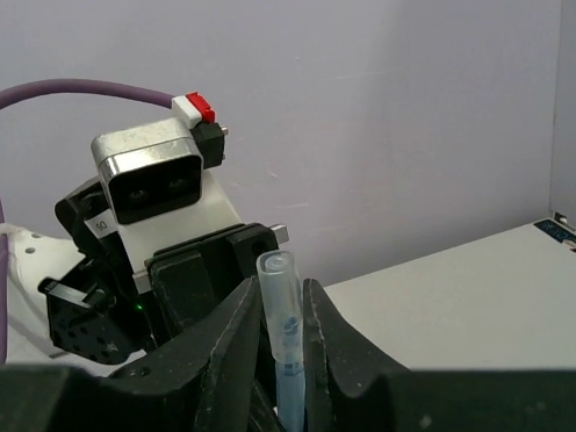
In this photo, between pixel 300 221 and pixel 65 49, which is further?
pixel 300 221

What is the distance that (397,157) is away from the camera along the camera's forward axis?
76.0 cm

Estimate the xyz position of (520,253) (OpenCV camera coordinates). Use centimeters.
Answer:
(38.9, 6.3, 74.3)

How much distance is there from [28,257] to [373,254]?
0.61 meters

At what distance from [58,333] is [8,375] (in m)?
0.35

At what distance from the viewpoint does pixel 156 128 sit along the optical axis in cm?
20.1

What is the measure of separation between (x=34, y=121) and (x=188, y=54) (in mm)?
233

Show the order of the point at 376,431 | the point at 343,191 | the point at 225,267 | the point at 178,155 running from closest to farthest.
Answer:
the point at 376,431, the point at 178,155, the point at 225,267, the point at 343,191

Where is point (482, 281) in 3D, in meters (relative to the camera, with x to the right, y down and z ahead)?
(0.309, 0.104, 0.706)

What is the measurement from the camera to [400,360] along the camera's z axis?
1.979 feet

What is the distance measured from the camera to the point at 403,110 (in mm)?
729

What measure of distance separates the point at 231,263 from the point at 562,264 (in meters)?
0.66

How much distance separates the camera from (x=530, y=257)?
0.73 metres

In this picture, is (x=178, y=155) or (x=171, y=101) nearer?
(x=178, y=155)

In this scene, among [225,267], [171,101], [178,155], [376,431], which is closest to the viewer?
[376,431]

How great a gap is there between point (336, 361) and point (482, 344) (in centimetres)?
59.1

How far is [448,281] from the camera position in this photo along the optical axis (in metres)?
0.72

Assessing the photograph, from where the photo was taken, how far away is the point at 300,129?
28.09 inches

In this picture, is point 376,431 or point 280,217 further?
point 280,217

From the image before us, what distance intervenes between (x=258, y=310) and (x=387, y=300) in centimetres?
60.7

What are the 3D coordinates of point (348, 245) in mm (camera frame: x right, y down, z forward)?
(110, 54, 816)

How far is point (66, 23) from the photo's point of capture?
600 mm

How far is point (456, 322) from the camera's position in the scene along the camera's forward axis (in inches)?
25.20
